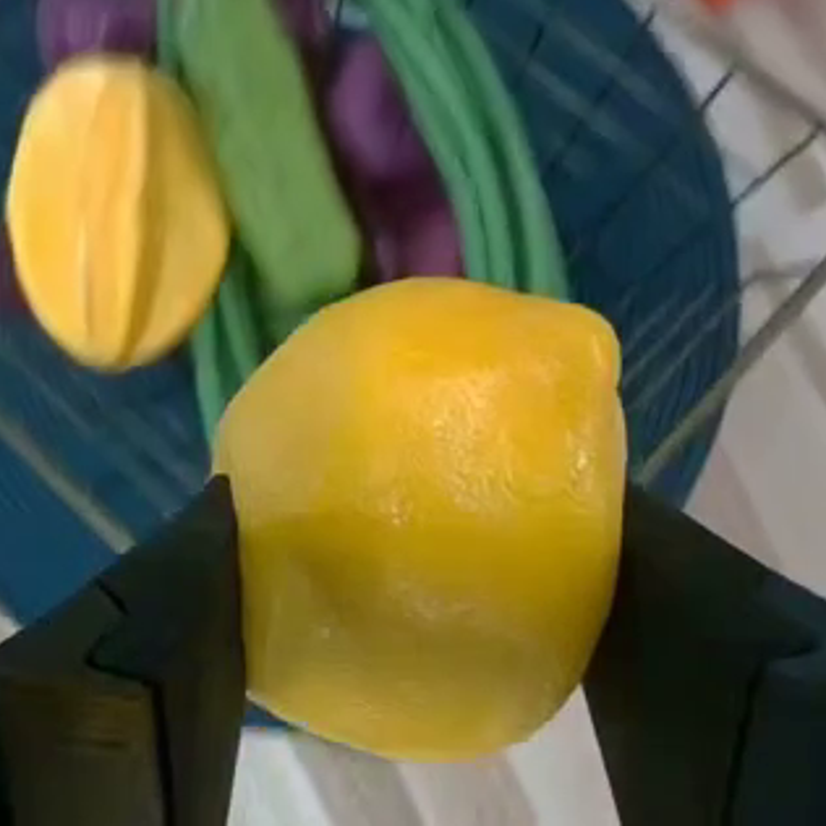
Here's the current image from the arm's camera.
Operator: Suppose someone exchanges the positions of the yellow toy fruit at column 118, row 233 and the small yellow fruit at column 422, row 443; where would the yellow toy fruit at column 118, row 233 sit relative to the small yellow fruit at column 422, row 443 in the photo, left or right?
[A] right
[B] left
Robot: A
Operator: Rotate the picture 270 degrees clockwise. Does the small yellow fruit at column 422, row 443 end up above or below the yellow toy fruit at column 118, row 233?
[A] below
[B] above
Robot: B
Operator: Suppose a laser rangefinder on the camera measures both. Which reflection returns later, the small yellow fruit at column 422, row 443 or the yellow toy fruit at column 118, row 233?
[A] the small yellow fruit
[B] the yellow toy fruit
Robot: B
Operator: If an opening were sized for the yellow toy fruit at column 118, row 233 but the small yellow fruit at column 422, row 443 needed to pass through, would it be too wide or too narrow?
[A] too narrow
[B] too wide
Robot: B
